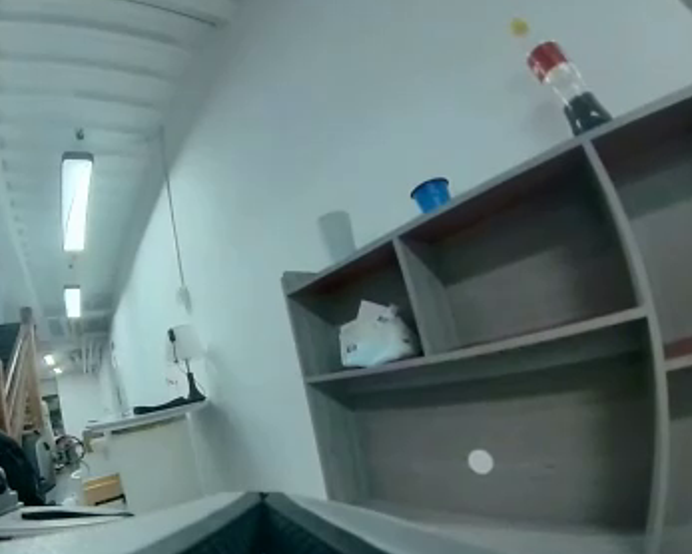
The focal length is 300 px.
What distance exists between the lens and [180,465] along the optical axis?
788mm

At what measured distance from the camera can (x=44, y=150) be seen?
4.721 feet

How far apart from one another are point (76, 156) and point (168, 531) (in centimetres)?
214.7

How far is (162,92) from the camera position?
1.638 m

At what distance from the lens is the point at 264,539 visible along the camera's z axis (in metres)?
0.079

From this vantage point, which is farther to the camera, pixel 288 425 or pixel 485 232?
pixel 288 425

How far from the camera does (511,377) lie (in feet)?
1.647

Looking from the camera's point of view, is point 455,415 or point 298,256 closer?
point 455,415

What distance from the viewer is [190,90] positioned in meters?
1.514

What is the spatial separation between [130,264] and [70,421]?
2.498 metres

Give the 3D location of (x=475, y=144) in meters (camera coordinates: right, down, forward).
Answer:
(0.250, -0.253, 0.576)

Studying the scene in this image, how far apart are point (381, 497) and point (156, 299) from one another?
1936 millimetres

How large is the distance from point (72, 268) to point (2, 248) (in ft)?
3.227

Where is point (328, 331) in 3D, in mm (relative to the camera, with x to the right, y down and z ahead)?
(-43, 138, 762)

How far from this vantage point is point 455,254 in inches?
23.34

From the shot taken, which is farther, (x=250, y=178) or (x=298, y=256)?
(x=250, y=178)

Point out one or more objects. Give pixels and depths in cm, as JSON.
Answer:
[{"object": "tissues", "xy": [375, 333], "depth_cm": 59.8}]

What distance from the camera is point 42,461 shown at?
1.659 meters
